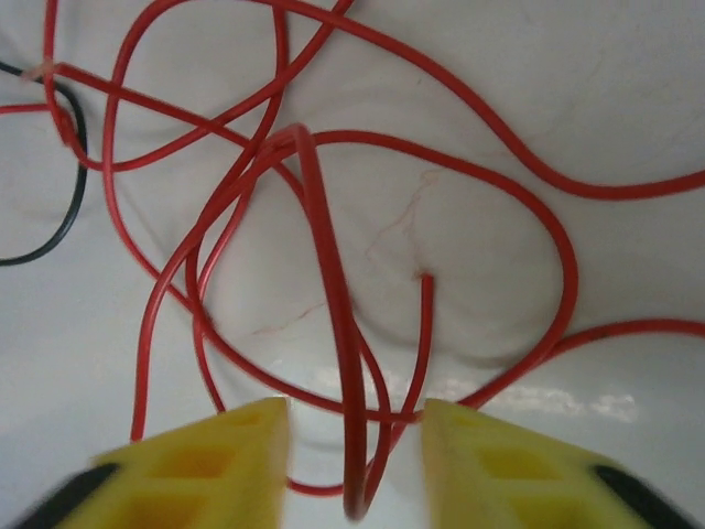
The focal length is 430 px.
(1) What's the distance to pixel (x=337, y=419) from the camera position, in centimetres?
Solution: 14.5 cm.
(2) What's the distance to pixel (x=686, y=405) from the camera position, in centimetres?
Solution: 9.9 cm.
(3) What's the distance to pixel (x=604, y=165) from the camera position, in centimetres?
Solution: 9.6 cm.
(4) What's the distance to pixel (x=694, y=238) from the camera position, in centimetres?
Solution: 9.2 cm.
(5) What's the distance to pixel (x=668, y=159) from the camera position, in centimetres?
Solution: 9.1 cm.
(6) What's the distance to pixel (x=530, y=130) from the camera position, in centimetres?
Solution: 10.1 cm.
